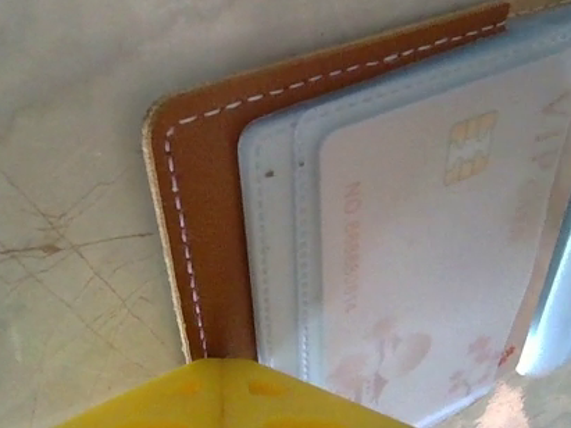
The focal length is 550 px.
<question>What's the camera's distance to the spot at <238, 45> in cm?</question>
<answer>6.9</answer>
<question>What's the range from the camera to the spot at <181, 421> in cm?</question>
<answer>7.1</answer>
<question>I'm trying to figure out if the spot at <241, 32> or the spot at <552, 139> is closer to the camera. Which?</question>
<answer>spot at <241, 32></answer>
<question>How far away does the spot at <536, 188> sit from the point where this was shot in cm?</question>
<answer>11.4</answer>
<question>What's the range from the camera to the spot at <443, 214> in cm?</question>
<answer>10.2</answer>
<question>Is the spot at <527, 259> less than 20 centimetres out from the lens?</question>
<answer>yes</answer>
